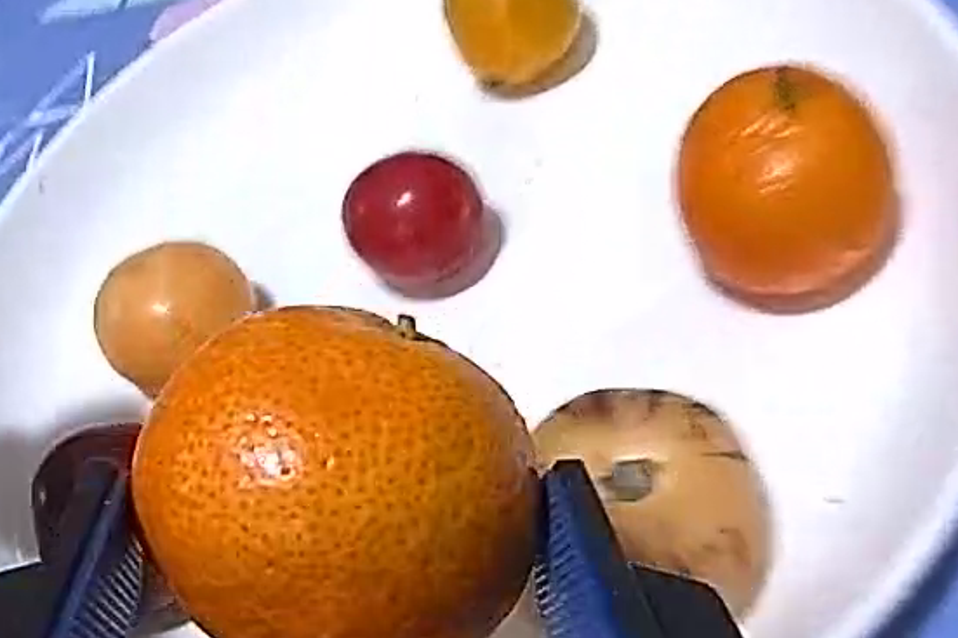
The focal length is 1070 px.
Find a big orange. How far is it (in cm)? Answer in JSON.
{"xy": [329, 471], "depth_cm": 10.1}
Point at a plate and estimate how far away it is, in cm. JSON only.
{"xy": [870, 409], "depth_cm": 17.9}
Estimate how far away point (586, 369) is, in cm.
21.9
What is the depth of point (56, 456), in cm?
20.8
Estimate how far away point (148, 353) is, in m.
0.244
